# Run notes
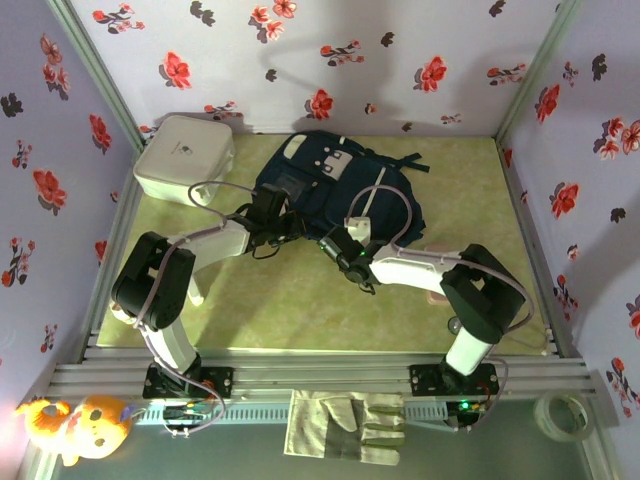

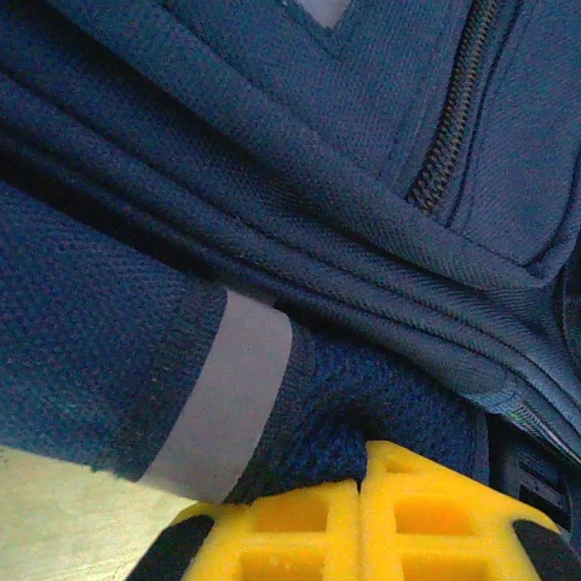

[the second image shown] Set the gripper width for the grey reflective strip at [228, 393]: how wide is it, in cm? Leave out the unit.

1.2

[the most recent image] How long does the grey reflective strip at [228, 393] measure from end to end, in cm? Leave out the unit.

3.1

